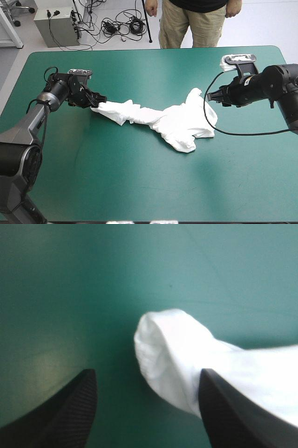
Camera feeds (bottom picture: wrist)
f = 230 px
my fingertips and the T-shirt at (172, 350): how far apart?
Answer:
2.3 centimetres away.
